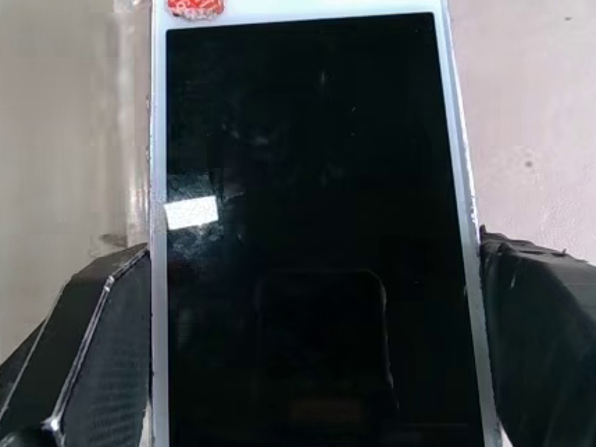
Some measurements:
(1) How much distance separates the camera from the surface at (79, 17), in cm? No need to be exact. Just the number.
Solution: 14
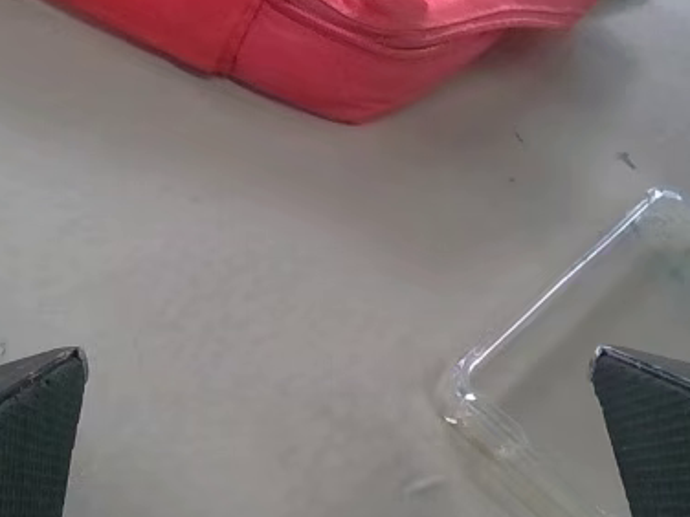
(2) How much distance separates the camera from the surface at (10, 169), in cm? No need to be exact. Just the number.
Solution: 17
